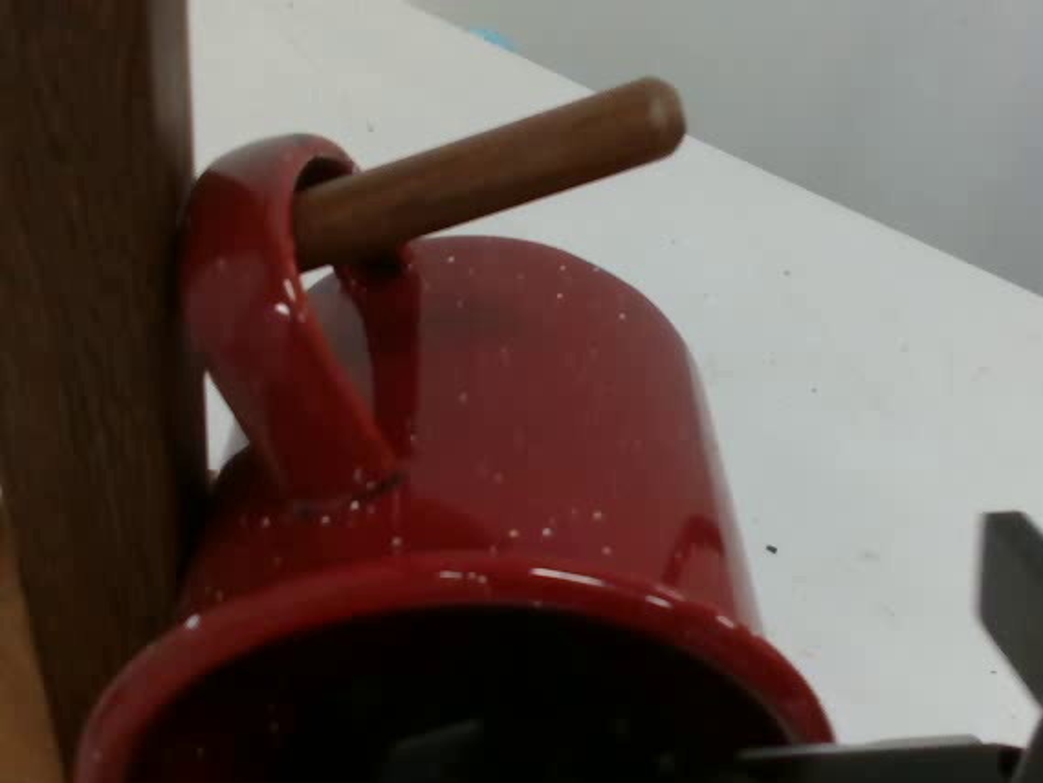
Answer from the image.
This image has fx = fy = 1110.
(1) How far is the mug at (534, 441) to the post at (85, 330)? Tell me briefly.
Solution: It's about 55mm.
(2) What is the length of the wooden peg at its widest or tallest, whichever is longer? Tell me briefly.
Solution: About 48mm, I think.
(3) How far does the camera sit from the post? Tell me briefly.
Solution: Maybe 130mm.
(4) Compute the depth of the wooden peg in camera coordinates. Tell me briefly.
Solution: About 129mm.
